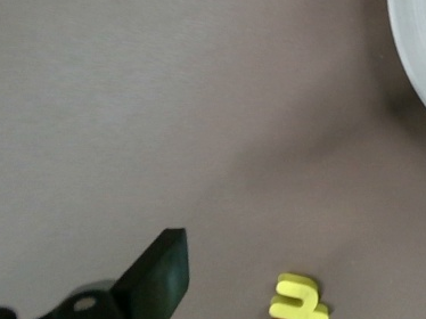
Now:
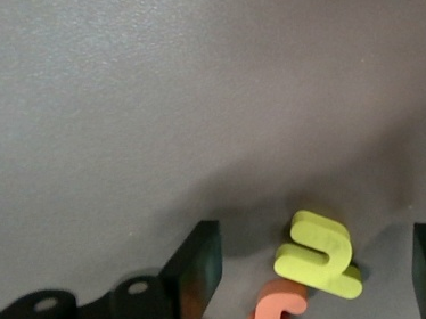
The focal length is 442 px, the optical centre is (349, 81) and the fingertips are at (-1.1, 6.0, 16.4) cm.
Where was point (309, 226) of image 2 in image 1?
[288, 283]
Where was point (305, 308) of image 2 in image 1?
out of view
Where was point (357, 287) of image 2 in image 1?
[325, 318]
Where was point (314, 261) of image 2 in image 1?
[294, 305]
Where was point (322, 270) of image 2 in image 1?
[300, 310]
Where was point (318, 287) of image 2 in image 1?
out of view
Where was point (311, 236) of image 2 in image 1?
[290, 289]
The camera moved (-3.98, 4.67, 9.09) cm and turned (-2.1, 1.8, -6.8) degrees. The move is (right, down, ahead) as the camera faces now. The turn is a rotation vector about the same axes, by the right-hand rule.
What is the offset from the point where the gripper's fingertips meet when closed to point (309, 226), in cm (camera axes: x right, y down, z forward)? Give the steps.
Match in image 1: (288, 283)
Lens distortion: small
With the camera's turn undone = (288, 283) rotated by (2.1, -1.8, 6.8) degrees = (253, 256)
Disparity in x = 253 - 309 = -56 px
Pixels from centre = 253 - 349 = -96 px
Depth = (focal length · move right - pixels from centre · move ahead) / disparity = (442 · (-3.98) - (-96) · 9.09) / (-56) = (-1759.16 - (-872.64)) / (-56) = -886.52 / (-56) = 15.8 cm
Right of the camera = (x - centre x) · depth / focal length = (309 - 349) · 15.8 / 442 = -1.4 cm
Down from the camera = (y - centre y) · depth / focal length = (226 - 81) · 15.8 / 442 = 5.2 cm
From the fingertips = (right, down, depth) - fingertips = (-1.4, 5.2, 15.8) - (-1.1, 6.0, 16.4) = (-0.3, -0.8, -0.6) cm
Between the fingers? yes
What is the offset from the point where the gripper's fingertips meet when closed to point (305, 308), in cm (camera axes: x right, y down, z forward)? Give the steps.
Match in image 1: out of view, so can't triangulate
Estimated depth ≈ 16.7 cm
Right of the camera = (x - centre x) · depth / focal length = (305 - 349) · 16.7 / 442 = -1.7 cm
Down from the camera = (y - centre y) · depth / focal length = (308 - 81) · 16.7 / 442 = 8.6 cm
From the fingertips = (right, down, depth) - fingertips = (-1.7, 8.6, 16.7) - (-1.1, 6.0, 16.4) = (-0.6, 2.6, 0.3) cm
Between the fingers? no
